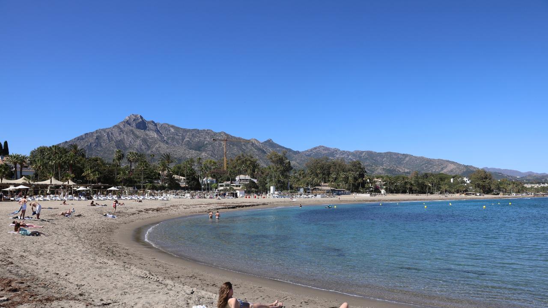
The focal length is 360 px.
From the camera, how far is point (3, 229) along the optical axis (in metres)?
17.1

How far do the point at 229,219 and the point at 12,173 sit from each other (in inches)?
2194

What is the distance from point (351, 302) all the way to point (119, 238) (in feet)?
48.3

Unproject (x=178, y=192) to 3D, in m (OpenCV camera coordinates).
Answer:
(-21.15, 8.56, 79.62)

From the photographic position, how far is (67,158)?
214 feet

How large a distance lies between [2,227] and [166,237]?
821cm

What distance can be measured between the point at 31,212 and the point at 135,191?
45.5 metres

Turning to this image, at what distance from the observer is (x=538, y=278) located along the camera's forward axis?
12898 mm

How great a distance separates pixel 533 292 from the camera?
36.4ft

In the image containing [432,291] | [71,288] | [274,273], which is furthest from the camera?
[274,273]

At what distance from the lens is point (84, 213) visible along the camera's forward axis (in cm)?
3022

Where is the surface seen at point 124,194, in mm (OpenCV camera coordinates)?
(-27415, 7434, 66188)

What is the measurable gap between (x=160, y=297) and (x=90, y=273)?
3.29 meters

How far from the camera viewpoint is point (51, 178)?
51969 millimetres

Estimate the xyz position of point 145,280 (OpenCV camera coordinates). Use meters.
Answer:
(-3.49, 3.44, 9.77)

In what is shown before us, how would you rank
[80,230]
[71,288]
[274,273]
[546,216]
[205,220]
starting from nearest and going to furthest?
[71,288] → [274,273] → [80,230] → [205,220] → [546,216]

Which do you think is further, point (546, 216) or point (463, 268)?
point (546, 216)

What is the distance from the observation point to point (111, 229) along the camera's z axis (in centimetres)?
2388

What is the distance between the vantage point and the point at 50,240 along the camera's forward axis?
15312mm

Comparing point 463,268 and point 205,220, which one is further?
point 205,220

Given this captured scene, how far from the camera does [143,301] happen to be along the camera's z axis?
25.6 feet

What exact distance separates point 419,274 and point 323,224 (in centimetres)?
2087

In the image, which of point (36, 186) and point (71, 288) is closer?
point (71, 288)
